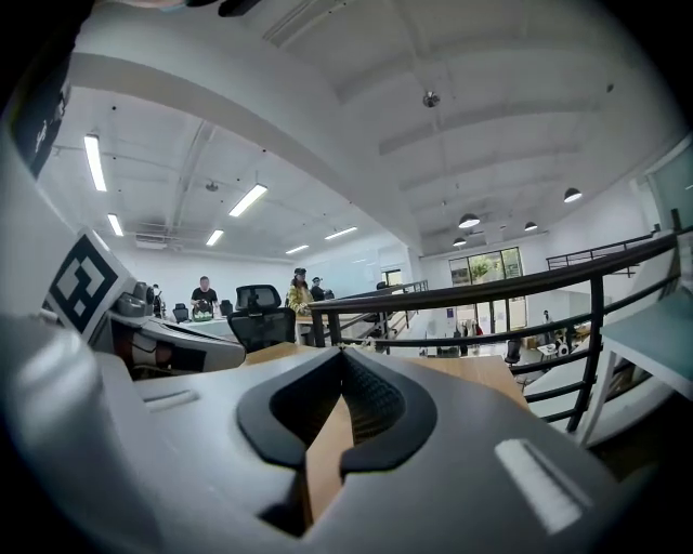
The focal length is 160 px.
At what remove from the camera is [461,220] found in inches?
128.20

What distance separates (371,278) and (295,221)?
10.737 ft

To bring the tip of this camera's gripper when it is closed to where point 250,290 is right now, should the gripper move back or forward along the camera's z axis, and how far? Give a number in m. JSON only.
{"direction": "forward", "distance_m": 0.921}

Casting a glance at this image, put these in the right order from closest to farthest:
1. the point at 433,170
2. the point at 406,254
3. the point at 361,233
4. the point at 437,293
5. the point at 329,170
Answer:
the point at 437,293, the point at 329,170, the point at 433,170, the point at 406,254, the point at 361,233

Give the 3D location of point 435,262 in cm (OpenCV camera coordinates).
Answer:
(349.6, -33.0, 588.0)

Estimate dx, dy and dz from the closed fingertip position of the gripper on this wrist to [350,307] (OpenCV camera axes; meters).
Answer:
(0.032, 0.149, 0.775)

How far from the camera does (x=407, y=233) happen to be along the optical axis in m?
4.10

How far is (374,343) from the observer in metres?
0.65

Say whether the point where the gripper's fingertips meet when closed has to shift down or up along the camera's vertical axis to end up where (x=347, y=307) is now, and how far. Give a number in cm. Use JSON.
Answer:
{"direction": "down", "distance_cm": 15.1}

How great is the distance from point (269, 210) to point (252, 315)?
13.910 feet

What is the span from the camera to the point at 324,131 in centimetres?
134.7

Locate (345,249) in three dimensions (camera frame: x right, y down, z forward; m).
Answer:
(0.012, -0.811, 6.117)

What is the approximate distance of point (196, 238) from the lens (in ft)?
13.71

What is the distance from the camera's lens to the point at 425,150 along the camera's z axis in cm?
283.2

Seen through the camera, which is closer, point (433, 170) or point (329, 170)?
point (329, 170)

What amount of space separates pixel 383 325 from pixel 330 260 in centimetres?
440.4

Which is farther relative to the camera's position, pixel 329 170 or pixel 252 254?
pixel 252 254

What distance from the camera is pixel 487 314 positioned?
210.46 inches

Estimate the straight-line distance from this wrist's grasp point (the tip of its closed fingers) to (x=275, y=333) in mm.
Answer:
1190

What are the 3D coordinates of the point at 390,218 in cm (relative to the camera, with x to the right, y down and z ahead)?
(81.8, -96.9, 286.4)

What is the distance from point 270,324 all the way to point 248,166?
3.20 meters

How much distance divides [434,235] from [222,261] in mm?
7834

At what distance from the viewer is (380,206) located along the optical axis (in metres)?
2.45

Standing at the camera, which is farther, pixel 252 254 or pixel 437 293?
pixel 252 254

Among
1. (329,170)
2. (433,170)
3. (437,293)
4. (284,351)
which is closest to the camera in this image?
(437,293)

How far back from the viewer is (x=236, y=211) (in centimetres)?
276.2

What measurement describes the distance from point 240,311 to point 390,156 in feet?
12.47
